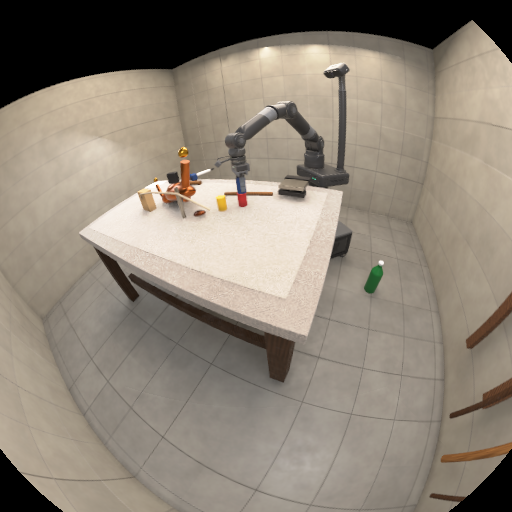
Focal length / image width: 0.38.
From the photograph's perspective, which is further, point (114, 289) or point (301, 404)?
point (114, 289)

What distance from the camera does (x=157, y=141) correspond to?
240.3 cm

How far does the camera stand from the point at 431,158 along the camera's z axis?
1404 millimetres

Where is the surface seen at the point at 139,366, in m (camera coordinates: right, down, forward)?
(-0.817, 0.775, 1.026)

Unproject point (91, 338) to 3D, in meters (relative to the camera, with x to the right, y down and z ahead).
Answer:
(-1.462, 0.733, 1.162)

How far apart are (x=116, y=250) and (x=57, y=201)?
1.853 m

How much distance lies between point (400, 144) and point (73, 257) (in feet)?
14.024

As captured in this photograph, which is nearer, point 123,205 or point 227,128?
point 123,205

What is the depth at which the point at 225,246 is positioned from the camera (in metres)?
0.668

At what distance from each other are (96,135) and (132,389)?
2.757 m

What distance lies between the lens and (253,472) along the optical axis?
53.2 centimetres

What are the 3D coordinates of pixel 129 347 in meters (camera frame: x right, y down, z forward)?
(-0.965, 0.698, 1.137)

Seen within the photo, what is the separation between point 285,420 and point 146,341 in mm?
1092

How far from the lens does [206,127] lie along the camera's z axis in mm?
2558

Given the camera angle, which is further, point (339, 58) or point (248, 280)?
point (339, 58)

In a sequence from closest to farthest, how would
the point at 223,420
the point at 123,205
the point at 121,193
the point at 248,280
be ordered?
the point at 248,280 < the point at 223,420 < the point at 123,205 < the point at 121,193

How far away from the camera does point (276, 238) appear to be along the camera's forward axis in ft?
2.225

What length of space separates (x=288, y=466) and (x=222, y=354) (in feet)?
2.664

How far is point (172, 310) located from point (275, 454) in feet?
4.102

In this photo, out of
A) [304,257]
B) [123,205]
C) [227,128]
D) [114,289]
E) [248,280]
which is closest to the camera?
[248,280]

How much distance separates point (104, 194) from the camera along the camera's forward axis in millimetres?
1914

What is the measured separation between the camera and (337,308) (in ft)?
4.251

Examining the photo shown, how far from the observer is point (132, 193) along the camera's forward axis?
232.5cm
